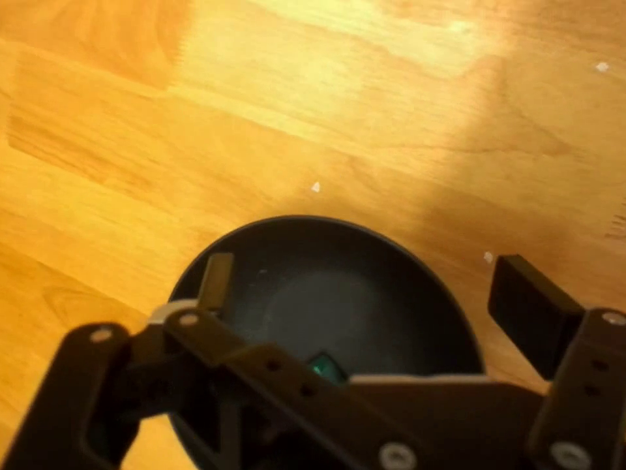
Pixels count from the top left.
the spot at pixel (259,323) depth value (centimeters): 30.8
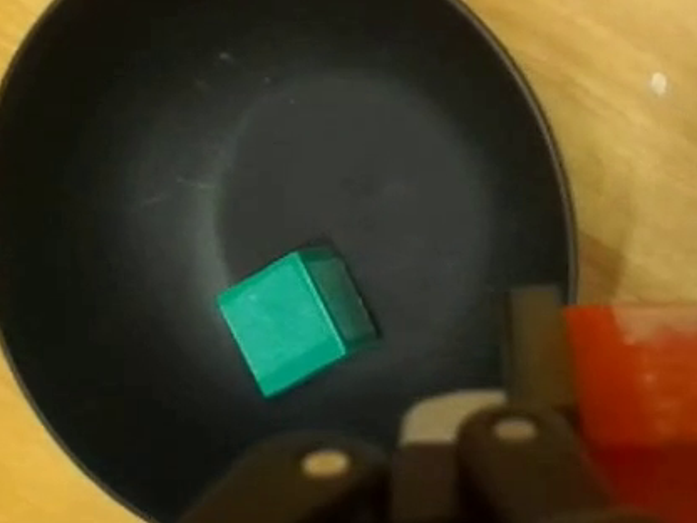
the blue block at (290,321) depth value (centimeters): 36.9
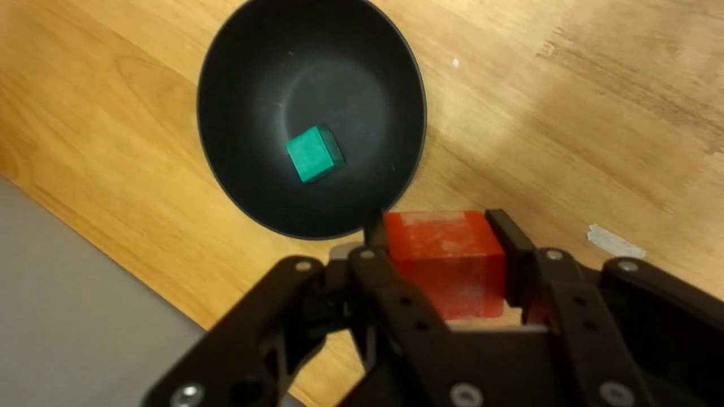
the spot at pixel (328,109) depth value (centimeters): 34.4
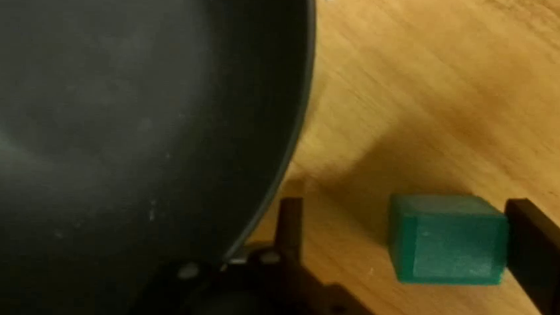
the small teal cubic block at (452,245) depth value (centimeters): 14.7
